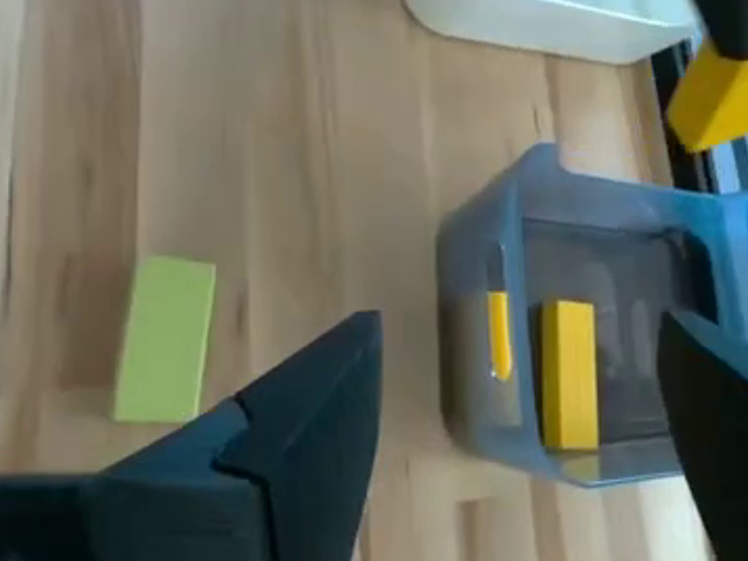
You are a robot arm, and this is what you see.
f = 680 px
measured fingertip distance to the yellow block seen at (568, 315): 252 millimeters.
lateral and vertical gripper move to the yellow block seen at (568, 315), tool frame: Right: 45 millimeters; down: 115 millimeters.
